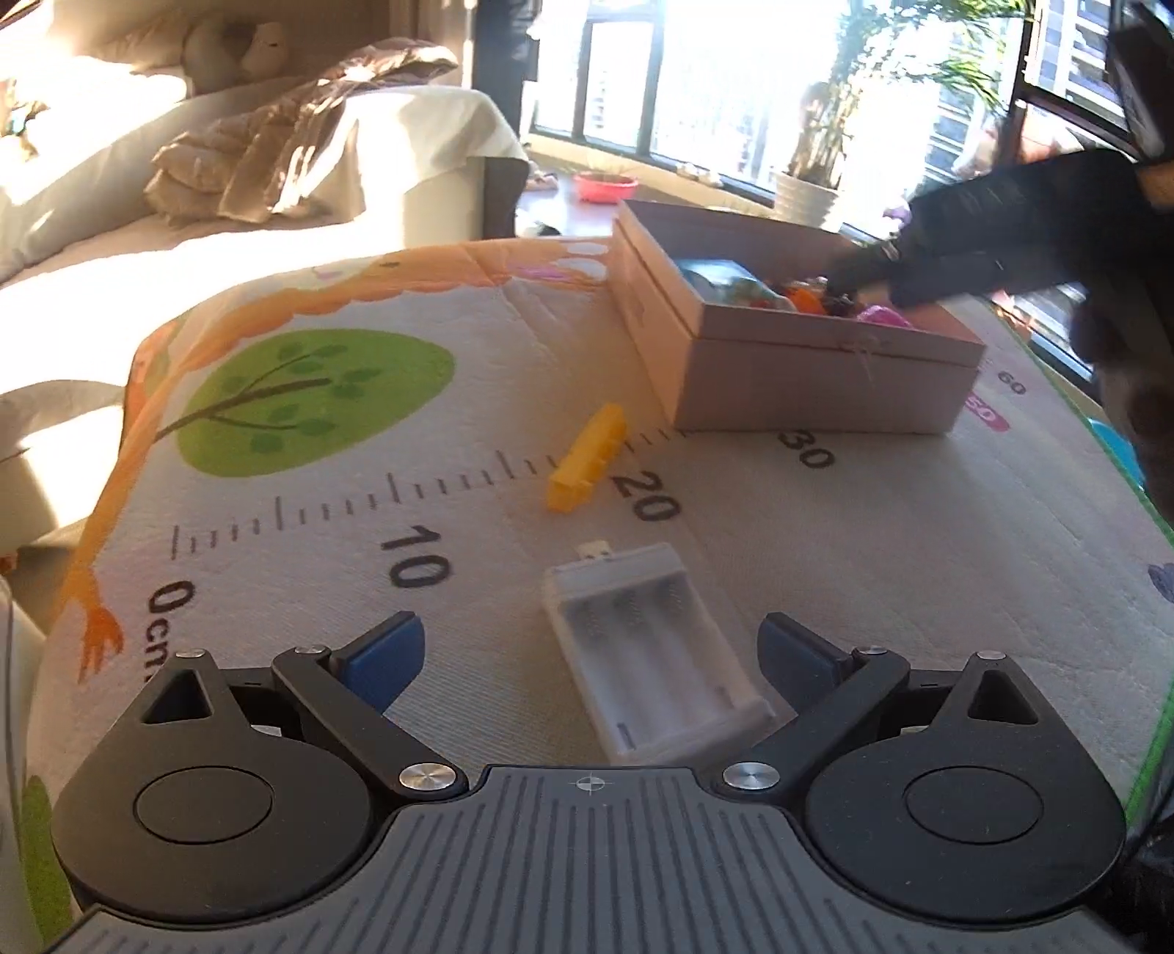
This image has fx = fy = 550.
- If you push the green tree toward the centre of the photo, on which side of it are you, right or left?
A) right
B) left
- B
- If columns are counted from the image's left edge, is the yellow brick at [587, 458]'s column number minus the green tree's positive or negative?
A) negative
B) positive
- B
